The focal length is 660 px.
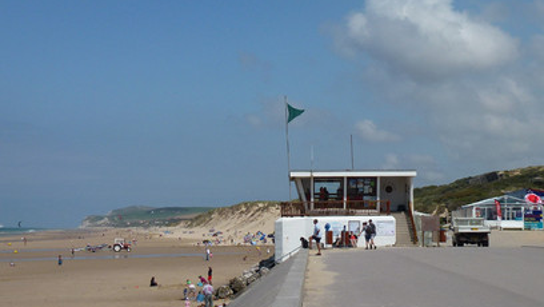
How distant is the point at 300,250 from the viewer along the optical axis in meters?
27.2

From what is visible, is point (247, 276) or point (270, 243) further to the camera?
point (270, 243)

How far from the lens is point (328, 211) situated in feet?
111

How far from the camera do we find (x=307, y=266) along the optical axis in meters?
19.0

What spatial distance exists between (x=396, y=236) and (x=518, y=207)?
1055 inches

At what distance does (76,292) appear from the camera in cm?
3192

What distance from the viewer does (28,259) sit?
57.8 m

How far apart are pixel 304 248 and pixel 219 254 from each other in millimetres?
33140

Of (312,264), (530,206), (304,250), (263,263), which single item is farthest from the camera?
(530,206)

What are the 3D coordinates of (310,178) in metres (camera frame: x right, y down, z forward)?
(2.03, 1.33, 35.62)

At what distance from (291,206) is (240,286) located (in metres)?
7.03

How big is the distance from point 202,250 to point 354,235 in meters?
38.2

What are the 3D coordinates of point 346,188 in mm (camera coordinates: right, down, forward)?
(4009, 1931, 36239)

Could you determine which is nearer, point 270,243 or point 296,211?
point 296,211

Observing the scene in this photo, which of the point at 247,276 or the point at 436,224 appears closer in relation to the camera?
the point at 247,276

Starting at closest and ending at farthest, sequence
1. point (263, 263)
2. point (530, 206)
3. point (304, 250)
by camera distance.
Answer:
point (304, 250)
point (263, 263)
point (530, 206)

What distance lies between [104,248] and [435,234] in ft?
152

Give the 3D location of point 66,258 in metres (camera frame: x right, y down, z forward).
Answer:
(-18.72, 9.53, 58.87)

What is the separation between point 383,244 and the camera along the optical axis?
3236cm

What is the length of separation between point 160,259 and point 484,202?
27302 mm

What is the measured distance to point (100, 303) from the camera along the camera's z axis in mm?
27990

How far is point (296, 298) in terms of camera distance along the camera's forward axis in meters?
9.93

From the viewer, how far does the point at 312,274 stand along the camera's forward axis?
1674 cm
